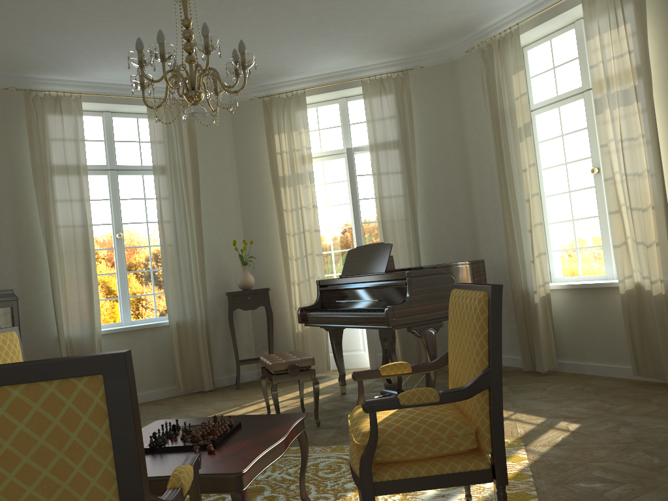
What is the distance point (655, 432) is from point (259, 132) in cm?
536

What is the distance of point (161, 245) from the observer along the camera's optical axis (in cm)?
657

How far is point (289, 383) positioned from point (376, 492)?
179 inches

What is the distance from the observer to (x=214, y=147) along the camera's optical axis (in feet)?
23.6

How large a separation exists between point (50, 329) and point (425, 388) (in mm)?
5082

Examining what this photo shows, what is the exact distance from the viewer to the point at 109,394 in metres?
1.20

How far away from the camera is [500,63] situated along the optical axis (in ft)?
19.3

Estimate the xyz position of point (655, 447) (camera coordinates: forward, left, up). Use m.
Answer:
(3.35, -1.86, -1.14)

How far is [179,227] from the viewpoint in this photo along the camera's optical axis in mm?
6699

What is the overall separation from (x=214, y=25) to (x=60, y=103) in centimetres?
201

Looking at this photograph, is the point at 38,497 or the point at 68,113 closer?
the point at 38,497

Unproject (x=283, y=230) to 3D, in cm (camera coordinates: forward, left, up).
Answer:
(702, 61, 24)

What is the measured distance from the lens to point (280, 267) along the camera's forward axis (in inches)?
282

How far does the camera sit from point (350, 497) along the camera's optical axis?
3086mm

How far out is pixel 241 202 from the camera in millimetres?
7293

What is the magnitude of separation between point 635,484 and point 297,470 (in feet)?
6.21

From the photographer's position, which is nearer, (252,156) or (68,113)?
(68,113)

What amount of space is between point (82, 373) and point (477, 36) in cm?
602

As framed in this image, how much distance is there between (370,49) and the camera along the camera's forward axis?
20.8 feet

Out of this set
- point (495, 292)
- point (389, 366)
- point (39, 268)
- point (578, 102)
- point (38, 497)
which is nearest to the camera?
point (38, 497)

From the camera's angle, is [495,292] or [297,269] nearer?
[495,292]

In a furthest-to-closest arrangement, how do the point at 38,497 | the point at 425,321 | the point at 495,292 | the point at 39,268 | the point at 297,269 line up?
the point at 297,269 > the point at 39,268 > the point at 425,321 > the point at 495,292 > the point at 38,497

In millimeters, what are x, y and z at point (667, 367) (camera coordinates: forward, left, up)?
(4611, -2655, -933)
